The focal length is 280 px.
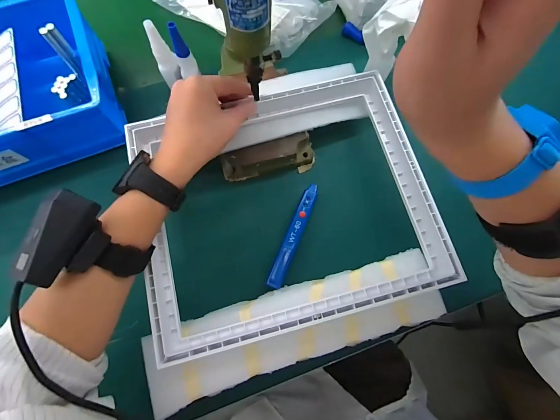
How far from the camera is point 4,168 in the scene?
1.160 ft

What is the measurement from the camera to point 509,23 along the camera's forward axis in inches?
4.05

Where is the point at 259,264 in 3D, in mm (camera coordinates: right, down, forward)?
(-30, 77, 398)

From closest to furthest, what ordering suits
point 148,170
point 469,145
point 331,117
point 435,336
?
point 469,145, point 148,170, point 331,117, point 435,336

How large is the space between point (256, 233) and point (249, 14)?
26.2cm

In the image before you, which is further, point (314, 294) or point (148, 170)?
point (314, 294)

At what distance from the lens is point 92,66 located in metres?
0.33

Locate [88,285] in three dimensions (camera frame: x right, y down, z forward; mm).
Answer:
(-156, 61, 229)

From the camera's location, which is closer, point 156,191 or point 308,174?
point 156,191

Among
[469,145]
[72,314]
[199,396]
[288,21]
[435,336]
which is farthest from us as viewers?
[435,336]

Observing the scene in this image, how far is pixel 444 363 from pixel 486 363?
0.316ft

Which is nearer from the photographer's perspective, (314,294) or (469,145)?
(469,145)

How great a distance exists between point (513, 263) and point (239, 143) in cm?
31.0

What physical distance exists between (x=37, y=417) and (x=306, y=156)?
0.35 m

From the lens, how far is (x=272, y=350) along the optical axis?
29.8 centimetres

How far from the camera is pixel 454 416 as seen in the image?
24.67 inches

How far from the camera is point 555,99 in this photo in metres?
0.44

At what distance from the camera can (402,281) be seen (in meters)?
0.31

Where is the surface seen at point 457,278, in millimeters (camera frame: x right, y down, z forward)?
(190, 73, 302)

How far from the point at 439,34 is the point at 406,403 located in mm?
588

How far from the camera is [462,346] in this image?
0.61 meters

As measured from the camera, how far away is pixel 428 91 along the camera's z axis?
0.13 meters

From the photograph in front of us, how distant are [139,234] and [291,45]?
346 millimetres
